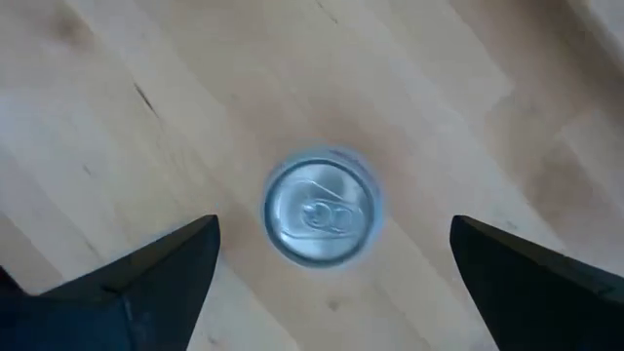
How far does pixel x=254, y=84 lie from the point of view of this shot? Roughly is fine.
Around 26 cm.
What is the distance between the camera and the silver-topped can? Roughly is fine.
Maybe 27 cm.
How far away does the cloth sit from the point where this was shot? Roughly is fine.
The camera can't see the cloth from here.
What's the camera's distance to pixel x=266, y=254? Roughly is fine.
Looks like 28 cm.
